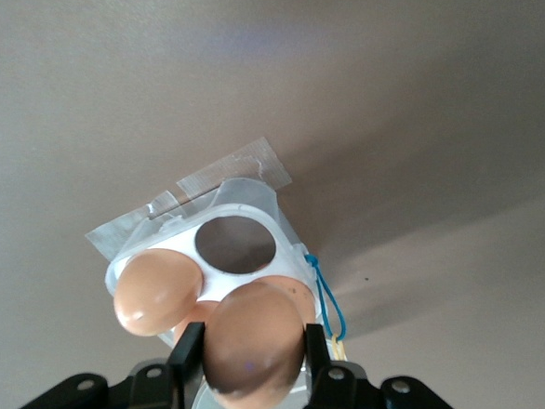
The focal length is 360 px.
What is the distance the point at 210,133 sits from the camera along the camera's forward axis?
0.185 meters

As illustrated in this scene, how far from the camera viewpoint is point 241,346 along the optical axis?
0.138 m

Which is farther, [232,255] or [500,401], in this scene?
[500,401]

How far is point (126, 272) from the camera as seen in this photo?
177 mm

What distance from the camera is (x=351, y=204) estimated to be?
8.00 inches

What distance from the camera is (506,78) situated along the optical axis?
163 mm

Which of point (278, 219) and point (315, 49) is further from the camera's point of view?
point (278, 219)

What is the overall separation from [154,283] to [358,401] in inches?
4.27

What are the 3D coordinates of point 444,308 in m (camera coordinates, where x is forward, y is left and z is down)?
(0.243, -0.118, 0.072)

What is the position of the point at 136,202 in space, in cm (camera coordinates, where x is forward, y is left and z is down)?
(21.0, 7.9, -0.1)

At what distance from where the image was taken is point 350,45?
0.523ft

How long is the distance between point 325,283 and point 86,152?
16.2cm

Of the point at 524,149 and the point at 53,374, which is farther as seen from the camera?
the point at 53,374

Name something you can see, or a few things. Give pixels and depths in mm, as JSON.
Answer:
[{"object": "egg", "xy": [250, 346], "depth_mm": 137}]

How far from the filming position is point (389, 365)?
0.916 ft

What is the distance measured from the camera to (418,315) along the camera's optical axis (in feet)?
0.812

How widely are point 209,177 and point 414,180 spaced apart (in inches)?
4.38
